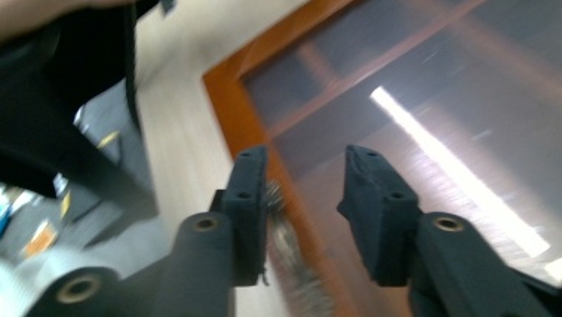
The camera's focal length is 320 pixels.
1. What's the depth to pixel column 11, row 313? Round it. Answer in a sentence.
Pixel column 11, row 313 appears at a camera distance of 26cm.
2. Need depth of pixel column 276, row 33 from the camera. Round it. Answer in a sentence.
From where the picture was taken, pixel column 276, row 33 is about 28cm away.
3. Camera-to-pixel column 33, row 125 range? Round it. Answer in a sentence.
Pixel column 33, row 125 has a depth from the camera of 36cm.
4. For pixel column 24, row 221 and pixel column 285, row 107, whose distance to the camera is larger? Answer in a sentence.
Checking pixel column 24, row 221 against pixel column 285, row 107, the farther from the camera turns out to be pixel column 24, row 221.
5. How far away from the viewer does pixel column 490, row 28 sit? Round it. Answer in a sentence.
The range from the camera to pixel column 490, row 28 is 20cm.
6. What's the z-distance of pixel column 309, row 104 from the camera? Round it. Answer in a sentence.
From the lens, pixel column 309, row 104 is about 24cm away.
